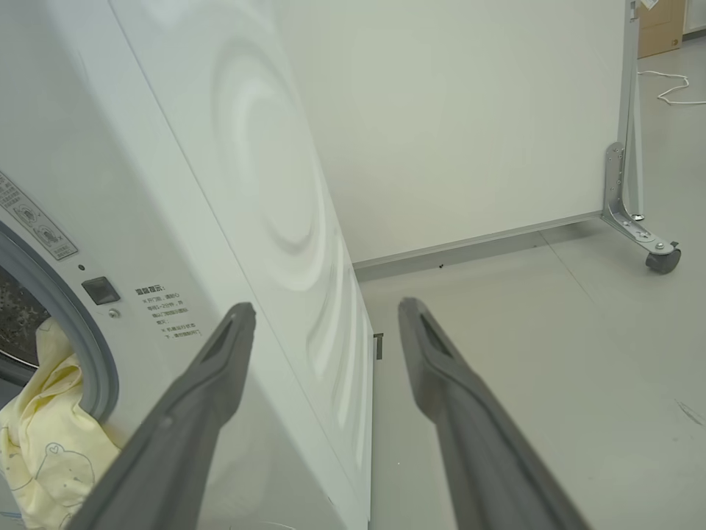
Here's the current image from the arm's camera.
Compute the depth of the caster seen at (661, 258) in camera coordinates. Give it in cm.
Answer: The caster seen at (661, 258) sits about 75 centimetres away.
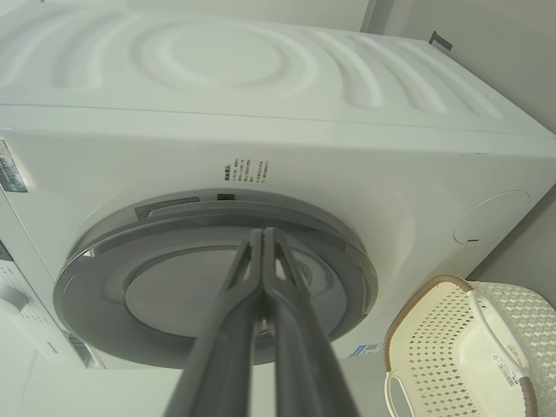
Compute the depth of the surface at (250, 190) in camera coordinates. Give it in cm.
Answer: The surface at (250, 190) sits about 36 centimetres away.
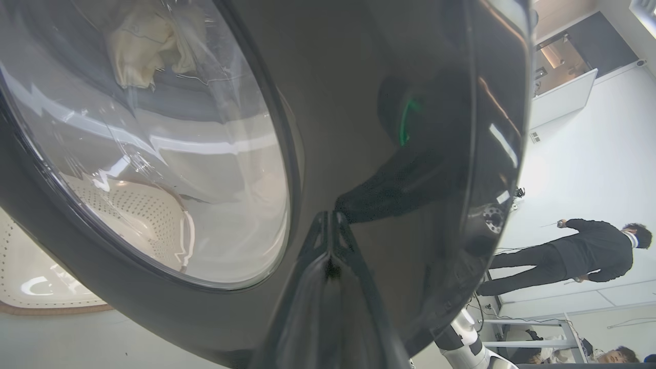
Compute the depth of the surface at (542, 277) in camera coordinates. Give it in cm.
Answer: The surface at (542, 277) sits about 191 centimetres away.
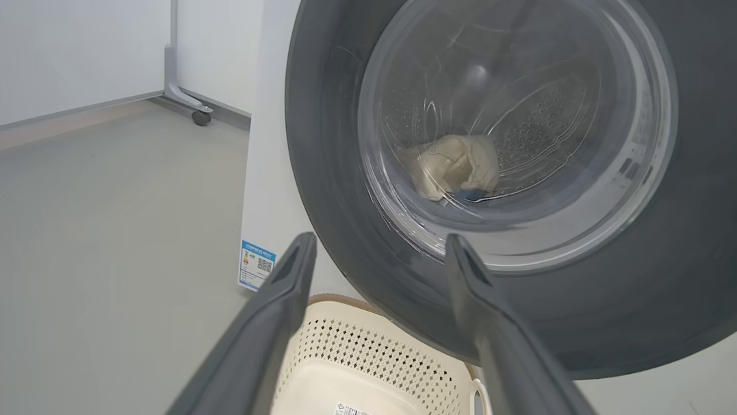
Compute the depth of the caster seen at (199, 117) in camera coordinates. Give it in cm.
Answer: The caster seen at (199, 117) sits about 122 centimetres away.
